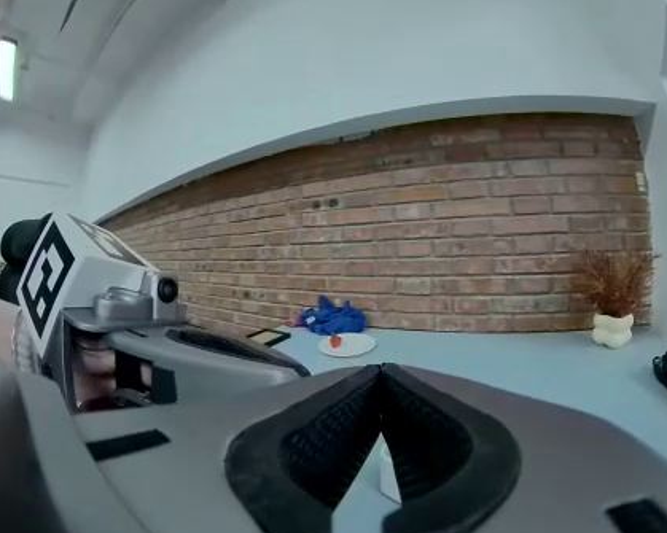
what depth is the point at (x=459, y=361) at -> Roughly 495mm
what depth is the point at (x=306, y=304) at -> Roughly 935mm
what depth is the point at (x=331, y=116) at -> Roughly 685mm
what depth is the point at (x=417, y=358) at -> Roughly 543mm
what depth is the point at (x=301, y=166) at -> Roughly 914mm
